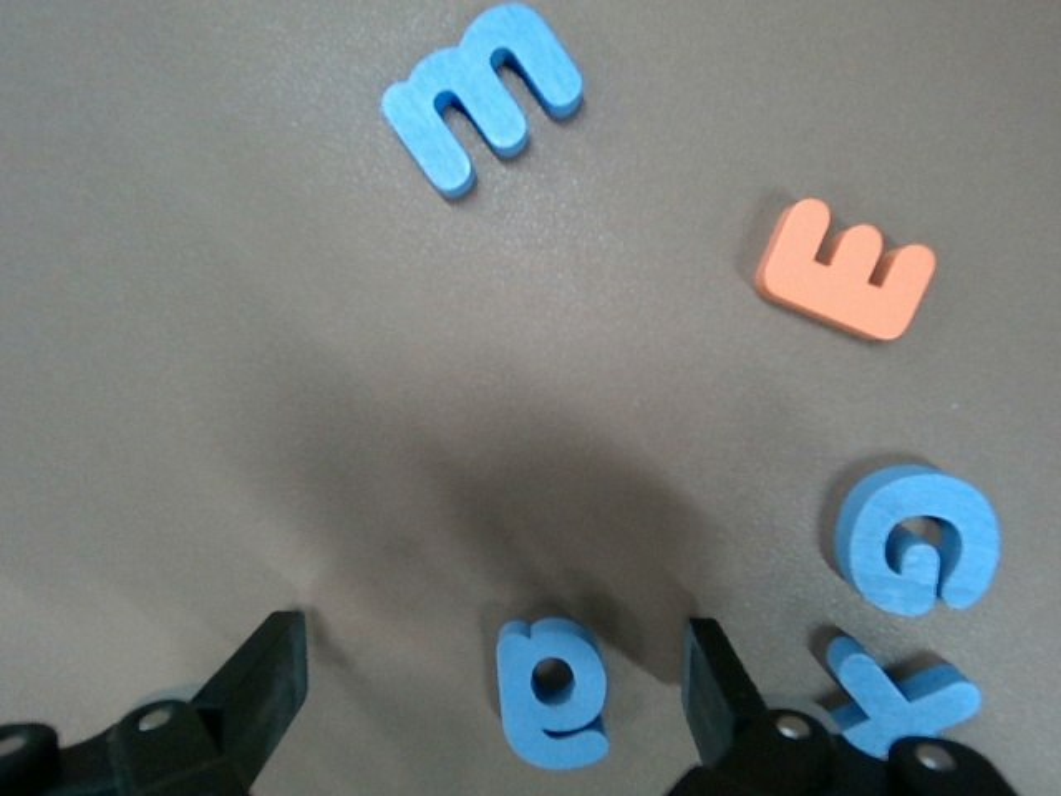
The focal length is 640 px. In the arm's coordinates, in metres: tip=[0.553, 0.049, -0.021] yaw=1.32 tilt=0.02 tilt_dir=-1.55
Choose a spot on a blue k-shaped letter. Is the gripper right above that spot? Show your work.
Blue k-shaped letter: at (896, 695)
Spot straight below the gripper: (495, 648)
Offset right in the picture ≈ 0.090 m
Offset up in the picture ≈ -0.001 m
Picture right, in the arm's axes = (cos(yaw), sin(yaw)) = (cos(1.32), sin(1.32)) = (0.248, 0.969)
Picture up, in the arm's axes = (-sin(yaw), cos(yaw)) = (-0.969, 0.248)
Move = offset right * picture right + offset up * picture up = 0.090 * (0.248, 0.969) + (-0.001) * (-0.969, 0.248) = (0.023, 0.087) m
New position = tip + move = (0.553, 0.049) + (0.023, 0.087) = (0.576, 0.136) m
Length of the move = sqrt(0.023^2 + 0.087^2) = 0.090 m
Lined up (within 0.02 m)? 0.090 >= 0.02, so no
